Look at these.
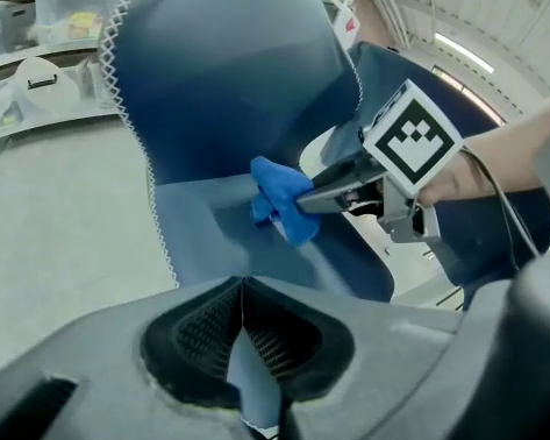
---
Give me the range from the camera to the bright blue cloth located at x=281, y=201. approximately 24.0 centimeters
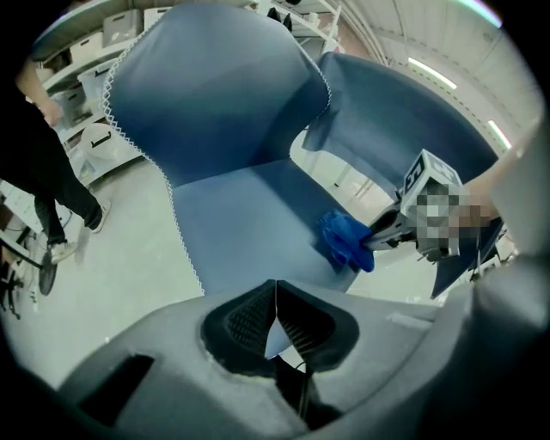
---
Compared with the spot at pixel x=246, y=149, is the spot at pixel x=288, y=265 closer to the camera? yes
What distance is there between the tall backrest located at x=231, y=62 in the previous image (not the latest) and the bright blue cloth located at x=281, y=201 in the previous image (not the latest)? approximately 19.7 centimeters
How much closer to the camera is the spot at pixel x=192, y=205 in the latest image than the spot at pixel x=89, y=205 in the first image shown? 24.4 centimeters
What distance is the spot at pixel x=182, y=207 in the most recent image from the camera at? approximately 23.6 centimeters
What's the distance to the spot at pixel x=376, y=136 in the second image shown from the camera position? approximately 26.6 centimeters
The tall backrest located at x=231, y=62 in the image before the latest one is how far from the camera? approximately 16.1 centimeters
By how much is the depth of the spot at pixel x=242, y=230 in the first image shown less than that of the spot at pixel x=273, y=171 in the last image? 8.5 centimeters
